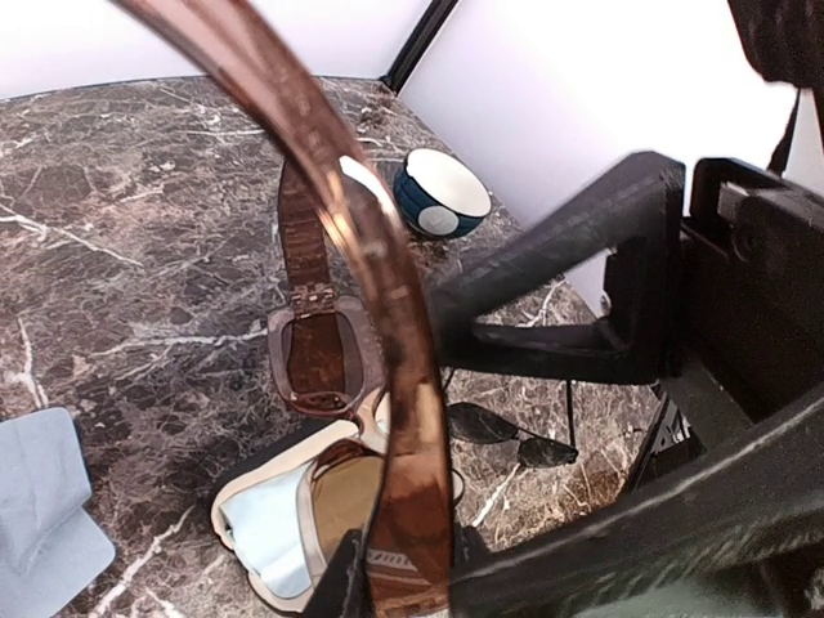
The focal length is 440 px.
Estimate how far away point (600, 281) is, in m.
0.629
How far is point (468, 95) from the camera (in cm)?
71.8
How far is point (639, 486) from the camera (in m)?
0.428
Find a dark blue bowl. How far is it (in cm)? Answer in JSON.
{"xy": [442, 198], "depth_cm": 44.5}
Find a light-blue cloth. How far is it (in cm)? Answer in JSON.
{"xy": [56, 550], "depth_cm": 17.1}
